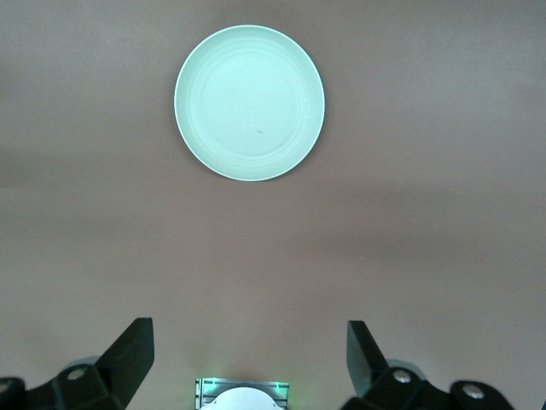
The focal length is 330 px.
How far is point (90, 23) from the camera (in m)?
0.479
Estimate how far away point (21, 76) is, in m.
0.498
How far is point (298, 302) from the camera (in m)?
0.626
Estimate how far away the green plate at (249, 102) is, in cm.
48.3
